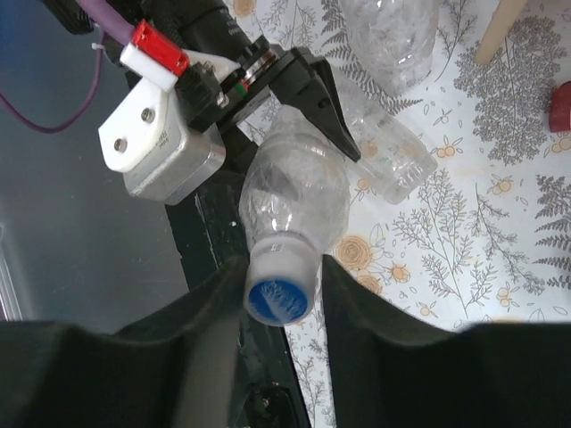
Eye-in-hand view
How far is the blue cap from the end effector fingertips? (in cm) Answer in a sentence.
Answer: The separation between the fingertips and the blue cap measures 1.8 cm.
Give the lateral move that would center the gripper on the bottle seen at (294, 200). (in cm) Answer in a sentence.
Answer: The side-to-side move that centers the gripper on the bottle seen at (294, 200) is 0.6 cm to the right.
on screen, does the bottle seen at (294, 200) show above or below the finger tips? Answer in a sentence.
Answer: In the photo, the bottle seen at (294, 200) is above the finger tips.
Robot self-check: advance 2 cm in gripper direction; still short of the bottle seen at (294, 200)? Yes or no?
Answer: yes
